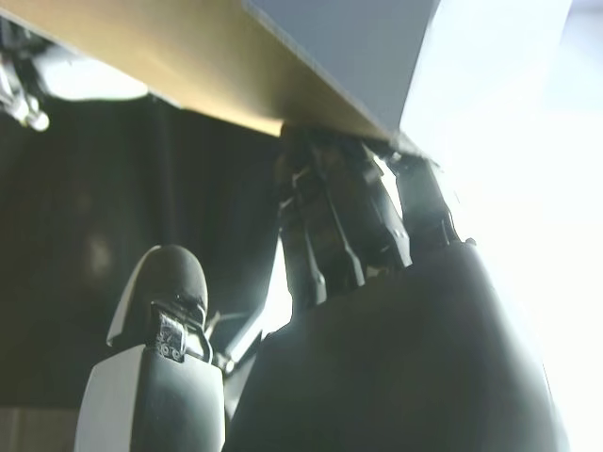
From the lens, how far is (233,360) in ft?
1.66
